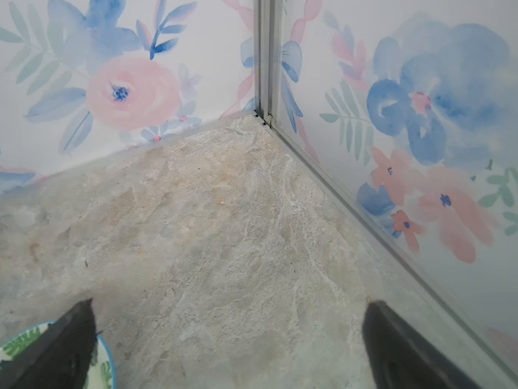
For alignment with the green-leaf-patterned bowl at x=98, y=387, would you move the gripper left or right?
left

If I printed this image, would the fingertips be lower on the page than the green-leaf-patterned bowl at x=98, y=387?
no

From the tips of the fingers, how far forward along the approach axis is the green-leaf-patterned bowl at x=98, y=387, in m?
0.066

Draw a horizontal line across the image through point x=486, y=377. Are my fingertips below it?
no

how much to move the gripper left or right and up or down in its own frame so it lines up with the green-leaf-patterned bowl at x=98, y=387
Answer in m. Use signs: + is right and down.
-0.105, 0.176

